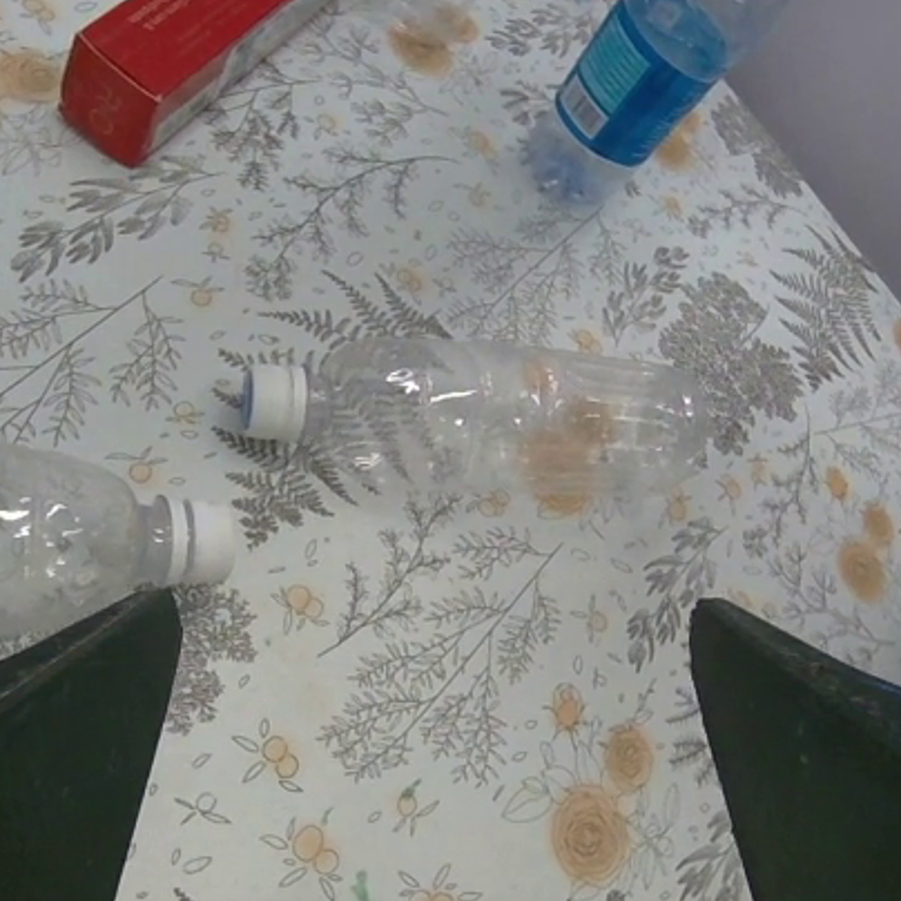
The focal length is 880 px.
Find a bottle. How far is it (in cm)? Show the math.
Location: (683, 23)
Edges: (608, 16), (698, 102)
Apparent size = √((698 - 608)² + (102 - 16)²) = 124 px
Physical size ≈ 6.2 cm
Distance from the camera = focal length · physical size / apparent size = 880 · 6.2 / 124 = 44.0 cm
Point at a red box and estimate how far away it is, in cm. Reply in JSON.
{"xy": [157, 56], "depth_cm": 35.7}
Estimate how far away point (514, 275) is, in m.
0.474
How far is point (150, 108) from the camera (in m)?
0.356
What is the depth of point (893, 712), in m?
0.093
